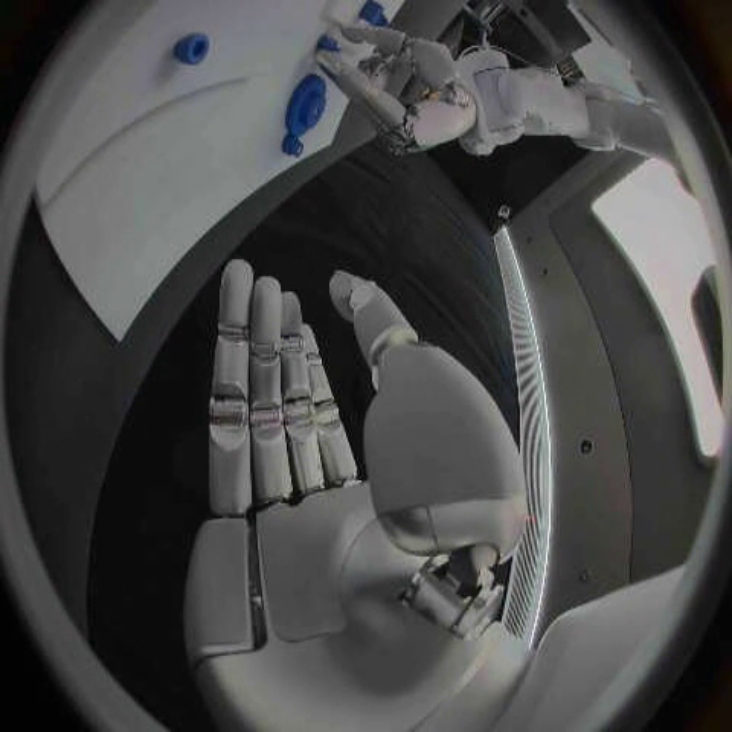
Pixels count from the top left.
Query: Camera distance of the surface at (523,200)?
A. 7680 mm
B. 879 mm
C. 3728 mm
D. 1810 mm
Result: D. 1810 mm
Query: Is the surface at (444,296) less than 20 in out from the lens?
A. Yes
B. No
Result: B. No
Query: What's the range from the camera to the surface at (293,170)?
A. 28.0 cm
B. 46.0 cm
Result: A. 28.0 cm
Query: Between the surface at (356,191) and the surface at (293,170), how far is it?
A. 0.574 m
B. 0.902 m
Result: B. 0.902 m
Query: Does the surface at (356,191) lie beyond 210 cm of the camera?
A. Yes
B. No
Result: B. No
